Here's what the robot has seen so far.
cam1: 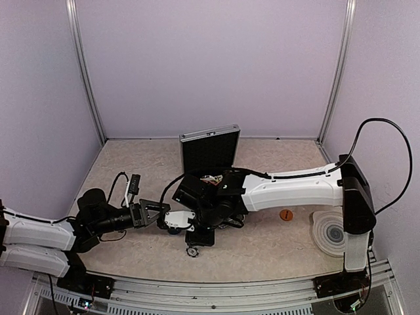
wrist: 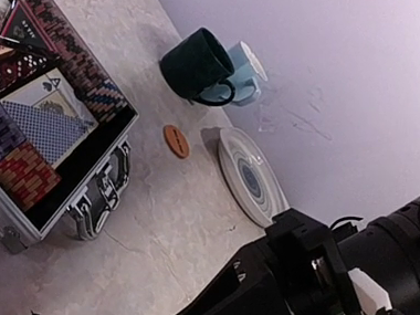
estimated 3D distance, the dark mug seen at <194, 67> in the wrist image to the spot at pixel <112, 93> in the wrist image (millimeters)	251
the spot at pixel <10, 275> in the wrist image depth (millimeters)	215
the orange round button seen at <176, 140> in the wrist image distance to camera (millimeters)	510
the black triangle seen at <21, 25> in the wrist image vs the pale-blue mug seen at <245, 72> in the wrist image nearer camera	black triangle
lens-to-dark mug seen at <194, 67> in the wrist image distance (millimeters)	574
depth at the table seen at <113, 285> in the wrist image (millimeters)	290
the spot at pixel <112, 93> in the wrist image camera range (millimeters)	344
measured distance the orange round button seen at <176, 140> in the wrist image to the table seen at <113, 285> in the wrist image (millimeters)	254
